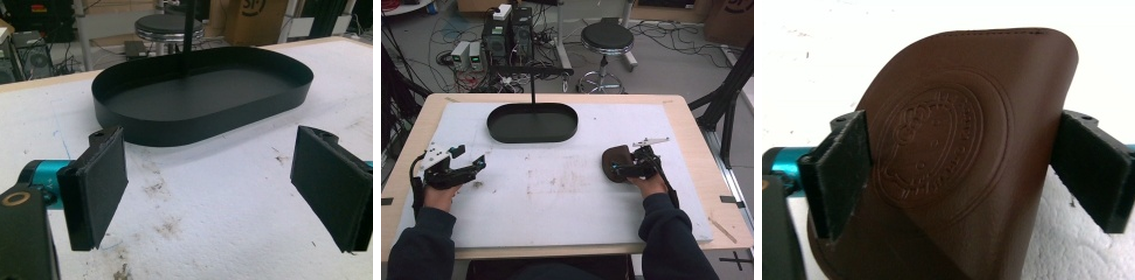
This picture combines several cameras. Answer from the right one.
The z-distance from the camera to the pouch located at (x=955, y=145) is 0.089 m.
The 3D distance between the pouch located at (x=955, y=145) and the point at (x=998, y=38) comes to 0.048 m.
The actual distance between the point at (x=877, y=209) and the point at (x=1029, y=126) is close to 0.061 m.
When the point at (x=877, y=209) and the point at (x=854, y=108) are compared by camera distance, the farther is the point at (x=854, y=108).
